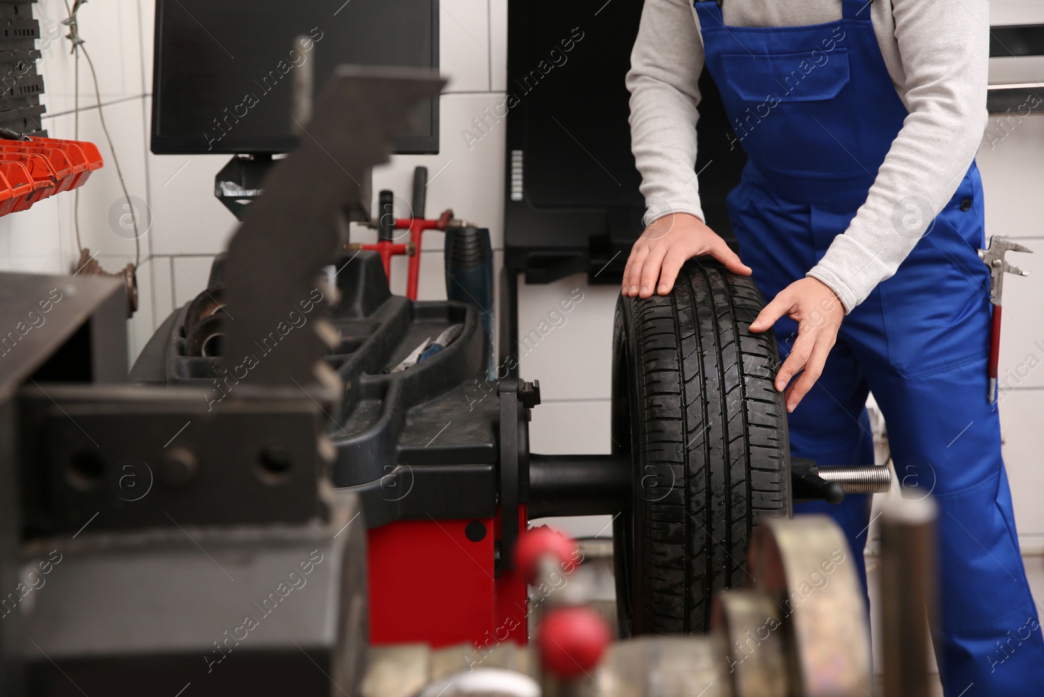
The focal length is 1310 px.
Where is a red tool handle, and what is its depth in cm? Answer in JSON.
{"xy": [995, 343], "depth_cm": 242.3}
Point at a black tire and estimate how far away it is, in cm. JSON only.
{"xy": [693, 446], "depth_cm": 198.3}
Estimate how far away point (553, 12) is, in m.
3.232
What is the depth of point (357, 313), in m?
2.434
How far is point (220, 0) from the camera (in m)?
2.568
